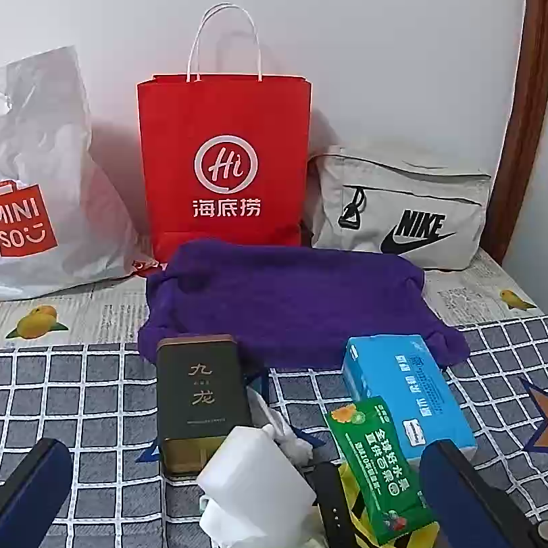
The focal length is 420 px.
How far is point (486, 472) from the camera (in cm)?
35.1
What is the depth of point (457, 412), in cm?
34.8
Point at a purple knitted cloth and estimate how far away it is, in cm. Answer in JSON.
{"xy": [294, 301], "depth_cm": 55.4}
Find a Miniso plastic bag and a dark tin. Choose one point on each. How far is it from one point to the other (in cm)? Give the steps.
Miniso plastic bag: pixel (24, 180), depth ~ 41.4 cm
Dark tin: pixel (203, 403), depth ~ 34.4 cm
Difference in the image plane ~ 32.3 cm
Depth difference = 41.4 - 34.4 = 7.0 cm
Total distance = sqrt(difference in the image plane**2 + depth difference**2) = sqrt(32.3**2 + 7.0**2) = 33.0 cm
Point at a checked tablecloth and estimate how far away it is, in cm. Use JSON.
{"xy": [51, 396], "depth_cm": 40.5}
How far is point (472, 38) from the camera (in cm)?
56.2
